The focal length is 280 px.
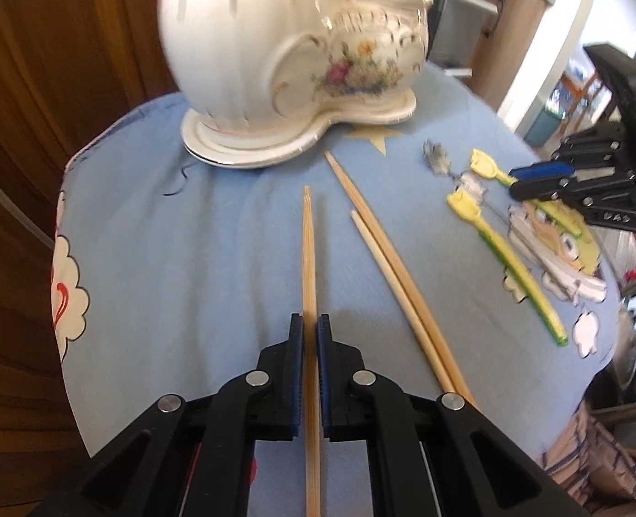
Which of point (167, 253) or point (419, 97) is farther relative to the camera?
point (419, 97)

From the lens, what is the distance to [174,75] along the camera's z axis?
0.366ft

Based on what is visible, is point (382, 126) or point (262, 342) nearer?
point (262, 342)

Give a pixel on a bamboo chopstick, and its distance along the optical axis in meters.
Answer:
(309, 240), 0.151 meters

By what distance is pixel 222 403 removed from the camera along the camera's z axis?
67 millimetres

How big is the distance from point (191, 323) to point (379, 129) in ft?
0.637

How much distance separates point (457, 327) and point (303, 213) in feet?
0.358

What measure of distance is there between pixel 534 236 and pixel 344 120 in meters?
0.174

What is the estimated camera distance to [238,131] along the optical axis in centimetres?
14.5

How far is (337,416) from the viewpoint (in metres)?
0.069

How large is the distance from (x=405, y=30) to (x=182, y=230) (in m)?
0.177

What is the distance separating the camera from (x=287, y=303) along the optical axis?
0.137 m

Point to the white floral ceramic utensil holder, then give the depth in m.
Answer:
(292,48), 0.099 m

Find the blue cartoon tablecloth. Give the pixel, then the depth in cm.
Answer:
[164, 230], 14.5 cm

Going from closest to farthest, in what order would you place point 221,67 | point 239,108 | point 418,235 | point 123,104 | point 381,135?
point 221,67 → point 239,108 → point 418,235 → point 381,135 → point 123,104

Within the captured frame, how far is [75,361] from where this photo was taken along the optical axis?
0.108 m

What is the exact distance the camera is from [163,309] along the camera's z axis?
126 mm

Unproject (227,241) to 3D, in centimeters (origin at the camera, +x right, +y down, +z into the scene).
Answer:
(-4.9, -0.9, 14.8)

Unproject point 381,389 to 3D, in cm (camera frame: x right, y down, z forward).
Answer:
(1.9, 3.8, 7.4)

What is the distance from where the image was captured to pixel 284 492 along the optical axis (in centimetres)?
9.6
